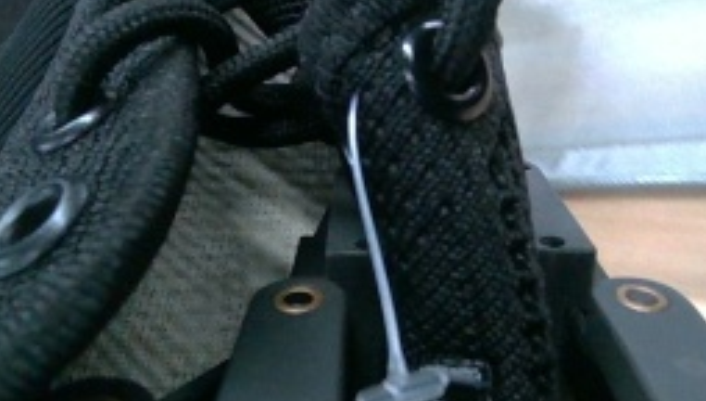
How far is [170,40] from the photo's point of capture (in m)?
0.082

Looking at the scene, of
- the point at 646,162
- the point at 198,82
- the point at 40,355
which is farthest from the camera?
the point at 646,162

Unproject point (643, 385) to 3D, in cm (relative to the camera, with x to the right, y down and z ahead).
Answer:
(3.0, 1.9, 6.1)

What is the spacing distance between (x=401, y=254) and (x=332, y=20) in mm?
30

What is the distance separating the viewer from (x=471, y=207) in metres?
0.071

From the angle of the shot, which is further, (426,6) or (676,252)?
(676,252)

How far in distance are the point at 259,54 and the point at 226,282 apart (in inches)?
2.71

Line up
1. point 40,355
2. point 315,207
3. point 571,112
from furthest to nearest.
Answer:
point 571,112
point 315,207
point 40,355

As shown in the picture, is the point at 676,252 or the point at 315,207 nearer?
the point at 315,207

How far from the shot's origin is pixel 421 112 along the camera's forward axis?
0.235 ft

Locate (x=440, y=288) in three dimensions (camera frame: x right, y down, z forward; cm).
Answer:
(1.1, 1.0, 7.2)

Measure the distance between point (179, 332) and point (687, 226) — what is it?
0.216 metres

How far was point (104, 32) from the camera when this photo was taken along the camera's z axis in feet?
0.252

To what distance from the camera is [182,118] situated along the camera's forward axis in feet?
0.240

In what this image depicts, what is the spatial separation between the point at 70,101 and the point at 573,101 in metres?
0.315

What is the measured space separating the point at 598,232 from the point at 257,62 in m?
0.234

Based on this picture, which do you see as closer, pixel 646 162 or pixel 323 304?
pixel 323 304

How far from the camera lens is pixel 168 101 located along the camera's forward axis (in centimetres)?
7.5

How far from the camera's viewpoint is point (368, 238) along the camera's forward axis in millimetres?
75

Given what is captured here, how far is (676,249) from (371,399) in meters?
0.222

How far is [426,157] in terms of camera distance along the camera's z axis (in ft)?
0.235

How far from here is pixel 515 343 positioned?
0.236ft

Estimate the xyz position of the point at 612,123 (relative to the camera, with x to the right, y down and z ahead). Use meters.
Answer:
(0.138, -0.041, 0.312)
